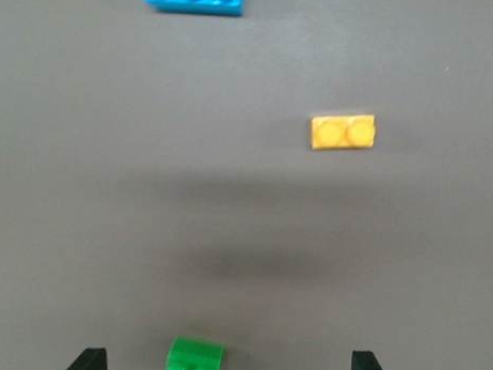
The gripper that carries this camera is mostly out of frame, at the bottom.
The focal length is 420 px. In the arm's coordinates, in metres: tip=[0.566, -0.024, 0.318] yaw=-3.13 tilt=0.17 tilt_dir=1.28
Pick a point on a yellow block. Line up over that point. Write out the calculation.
Yellow block: pixel (333, 133)
Going straight down, the gripper lands at: (262, 186)
Offset right in the image ≈ 0.074 m
Offset up in the image ≈ 0.063 m
Image right, in the arm's axes = (cos(yaw), sin(yaw)) = (cos(-3.13), sin(-3.13)) = (-1.000, -0.012)
Image up, in the arm's axes = (-sin(yaw), cos(yaw)) = (0.012, -1.000)
Move = offset right × image right + offset up × image up = 0.074 × (-1.000, -0.012) + 0.063 × (0.012, -1.000) = (-0.073, -0.064) m
Goal = tip + move = (0.566, -0.024) + (-0.073, -0.064) = (0.493, -0.088) m
Distance to move = √((-0.073)² + (-0.064)²) = 0.097 m
Lined up to begin with (within 0.02 m)? 0.097 ≥ 0.02, so no
